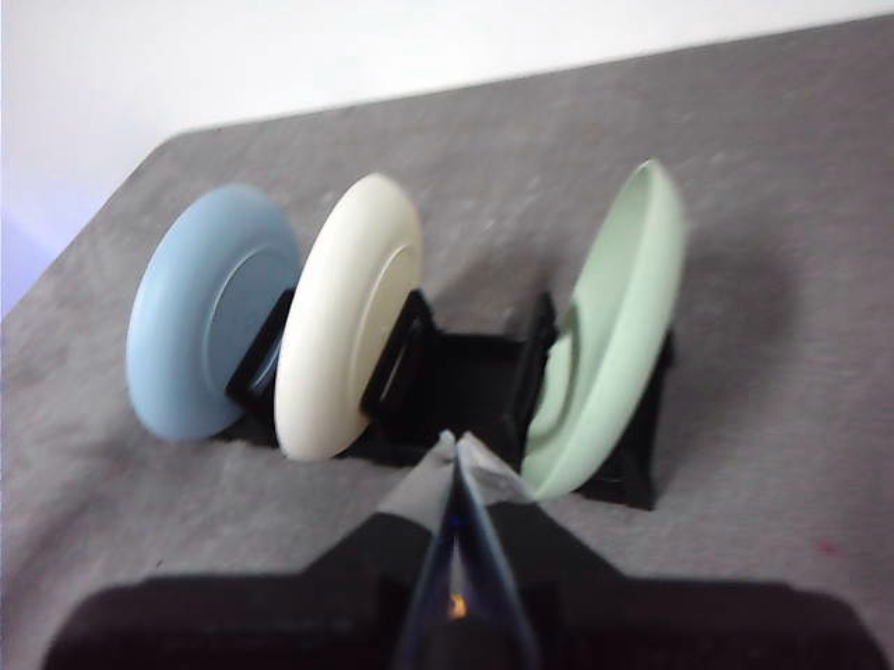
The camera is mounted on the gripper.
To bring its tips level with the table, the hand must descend 26.3 cm.
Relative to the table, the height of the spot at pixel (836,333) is 0.0 cm.
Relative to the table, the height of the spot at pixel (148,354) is 15.3 cm.
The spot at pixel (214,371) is 9.8 cm above the table.
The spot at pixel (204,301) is 14.8 cm above the table.
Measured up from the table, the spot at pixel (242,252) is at 14.3 cm.
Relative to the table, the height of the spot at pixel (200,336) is 13.2 cm.
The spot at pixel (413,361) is 2.4 cm above the table.
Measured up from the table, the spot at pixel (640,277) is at 17.4 cm.
